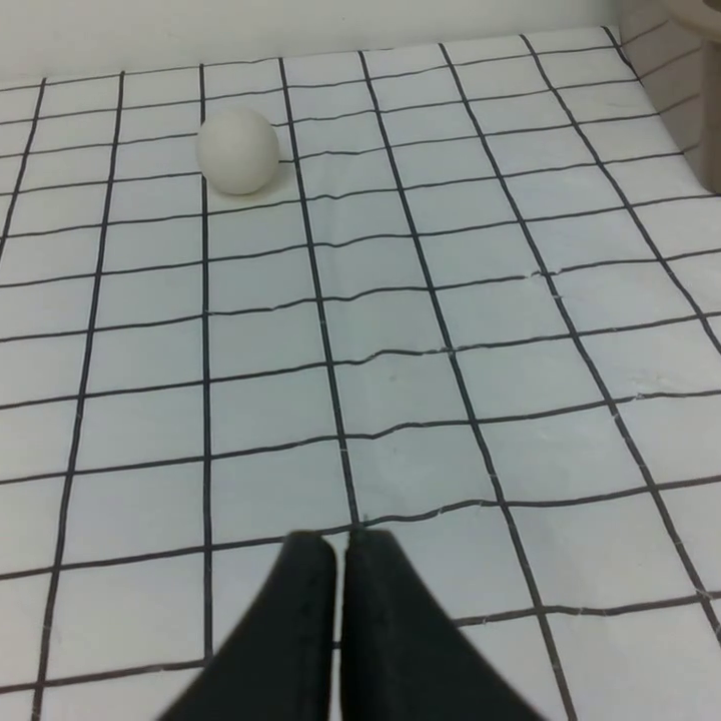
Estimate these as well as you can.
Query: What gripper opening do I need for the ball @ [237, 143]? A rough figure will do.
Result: That'd be about 4 cm.
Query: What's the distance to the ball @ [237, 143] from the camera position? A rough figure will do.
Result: 42 cm.
